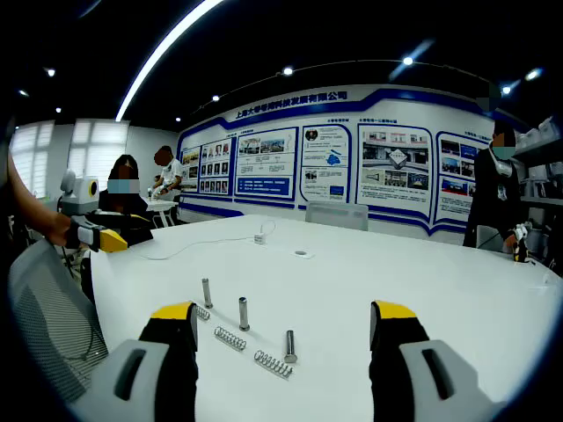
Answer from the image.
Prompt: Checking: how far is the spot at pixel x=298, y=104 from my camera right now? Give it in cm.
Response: 233.3 centimeters.

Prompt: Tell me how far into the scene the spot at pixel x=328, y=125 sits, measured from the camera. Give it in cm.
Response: 216.8 centimeters.

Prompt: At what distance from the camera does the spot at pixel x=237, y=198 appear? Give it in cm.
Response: 313.5 centimeters.

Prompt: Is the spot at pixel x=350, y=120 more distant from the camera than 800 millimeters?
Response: Yes.

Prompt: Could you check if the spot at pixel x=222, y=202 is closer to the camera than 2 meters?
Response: No.

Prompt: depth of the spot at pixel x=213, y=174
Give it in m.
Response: 3.404 meters.

